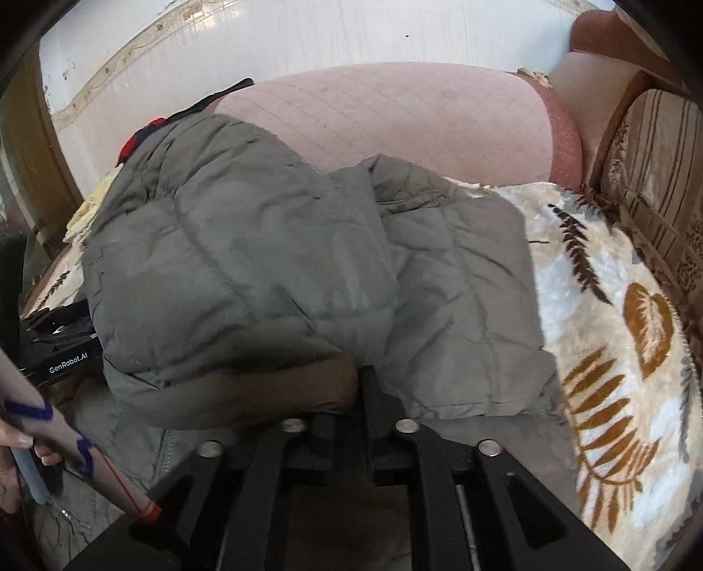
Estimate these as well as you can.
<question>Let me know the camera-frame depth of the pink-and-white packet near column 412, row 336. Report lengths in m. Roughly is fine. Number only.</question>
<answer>no pink-and-white packet visible</answer>
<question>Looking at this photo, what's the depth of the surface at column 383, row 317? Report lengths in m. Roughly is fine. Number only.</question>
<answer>0.14</answer>
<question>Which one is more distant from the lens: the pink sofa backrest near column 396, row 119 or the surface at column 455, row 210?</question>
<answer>pink sofa backrest near column 396, row 119</answer>
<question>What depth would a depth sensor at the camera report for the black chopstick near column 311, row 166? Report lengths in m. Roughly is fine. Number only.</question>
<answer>can't see any black chopstick</answer>
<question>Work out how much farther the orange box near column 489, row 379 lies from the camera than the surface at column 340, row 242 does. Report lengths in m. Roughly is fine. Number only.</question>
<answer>no orange box in this image</answer>
